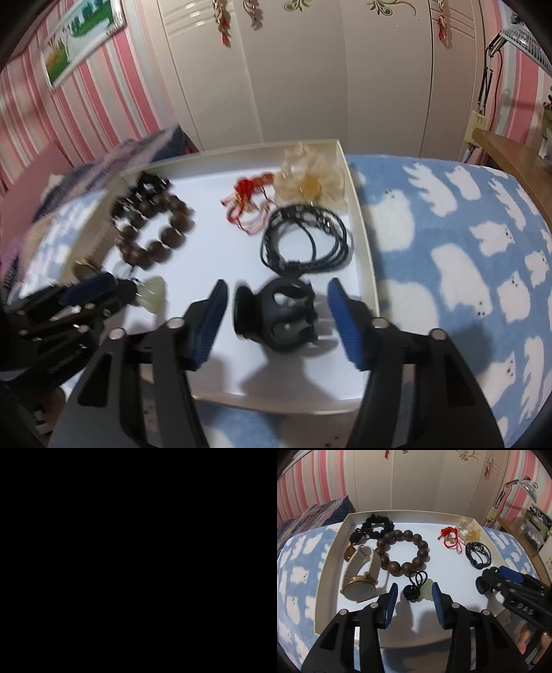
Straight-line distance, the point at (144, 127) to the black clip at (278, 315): 1.978 metres.
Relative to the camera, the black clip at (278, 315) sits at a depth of 0.107 metres.
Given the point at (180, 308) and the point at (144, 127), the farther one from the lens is the point at (144, 127).
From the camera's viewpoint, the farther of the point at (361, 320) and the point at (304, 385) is the point at (304, 385).
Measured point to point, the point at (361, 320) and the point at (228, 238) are 0.141 metres apart.
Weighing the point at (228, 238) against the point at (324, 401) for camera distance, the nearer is the point at (324, 401).
